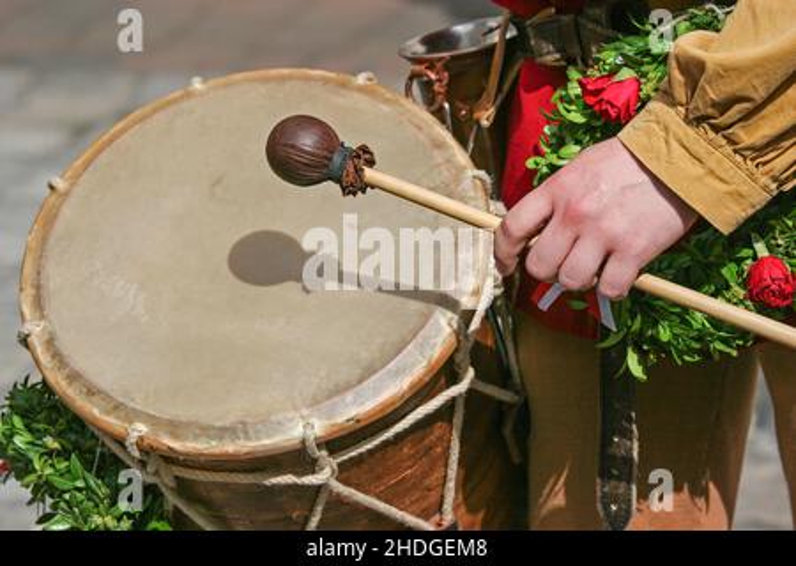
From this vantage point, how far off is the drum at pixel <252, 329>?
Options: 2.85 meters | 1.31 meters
1.31 meters
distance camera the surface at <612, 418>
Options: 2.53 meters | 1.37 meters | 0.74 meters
1.37 meters
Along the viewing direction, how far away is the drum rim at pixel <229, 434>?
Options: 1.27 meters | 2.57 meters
1.27 meters
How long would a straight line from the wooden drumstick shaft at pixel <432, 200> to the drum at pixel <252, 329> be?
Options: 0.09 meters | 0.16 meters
0.16 meters
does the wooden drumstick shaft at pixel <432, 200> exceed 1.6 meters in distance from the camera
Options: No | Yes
No
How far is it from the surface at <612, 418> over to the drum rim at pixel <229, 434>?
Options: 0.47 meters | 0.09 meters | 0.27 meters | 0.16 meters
0.27 meters
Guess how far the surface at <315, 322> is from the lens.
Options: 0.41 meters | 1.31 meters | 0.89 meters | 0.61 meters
1.31 meters
